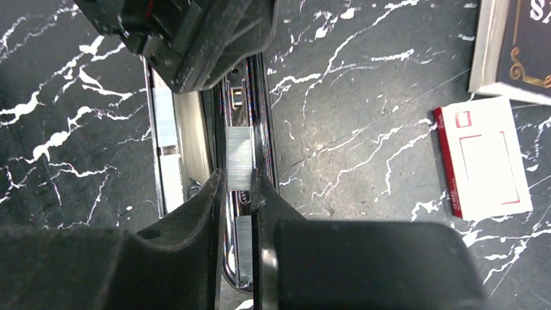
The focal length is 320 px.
(1) Please estimate the real-world length of the white-and-red box near (478, 139), taking its longest visible dimension. A rough figure will do.
Solution: My estimate is 0.07m.
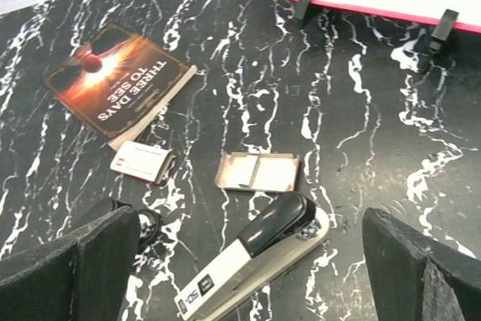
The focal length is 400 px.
(2) Please estimate the real-world length of the white-grey stapler near (286, 230), taking its longest visible dimension. A rough figure will do.
Solution: My estimate is 0.14m.
